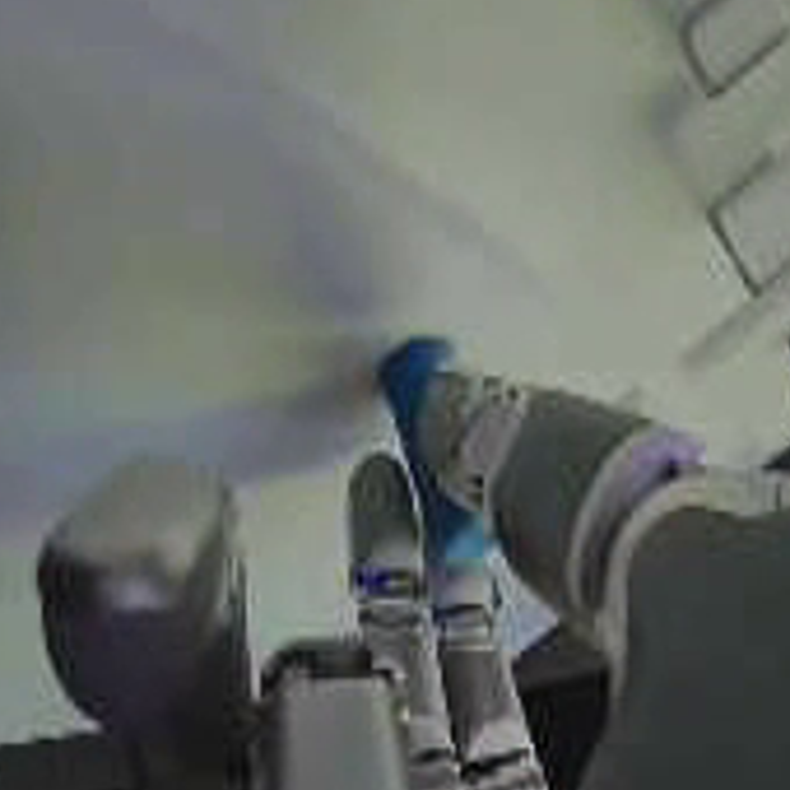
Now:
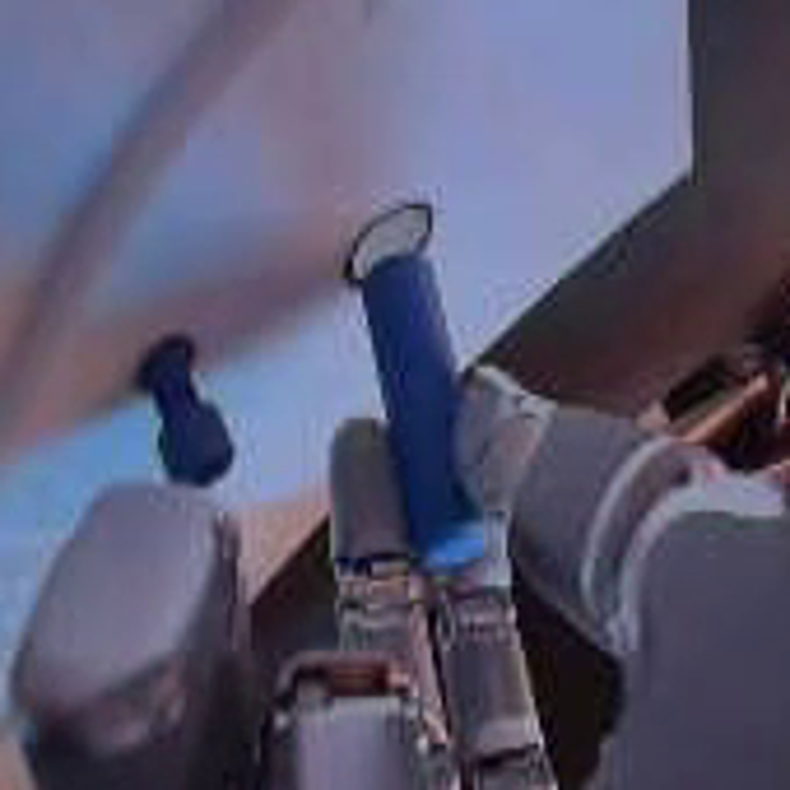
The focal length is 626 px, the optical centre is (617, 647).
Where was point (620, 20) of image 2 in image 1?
out of view
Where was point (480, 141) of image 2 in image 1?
out of view
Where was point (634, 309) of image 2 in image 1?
out of view
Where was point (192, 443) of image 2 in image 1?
out of view
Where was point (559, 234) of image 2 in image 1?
out of view
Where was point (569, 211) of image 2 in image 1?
out of view
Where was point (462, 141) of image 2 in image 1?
out of view
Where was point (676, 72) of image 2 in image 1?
out of view
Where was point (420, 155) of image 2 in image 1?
out of view
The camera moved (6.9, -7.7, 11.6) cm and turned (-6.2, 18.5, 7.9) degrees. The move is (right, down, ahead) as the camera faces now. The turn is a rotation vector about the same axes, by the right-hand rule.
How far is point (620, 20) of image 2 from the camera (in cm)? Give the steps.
In image 1: out of view, so can't triangulate
Estimated depth ≈ 11.3 cm
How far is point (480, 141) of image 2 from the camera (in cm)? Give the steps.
In image 1: out of view, so can't triangulate
Estimated depth ≈ 11.9 cm
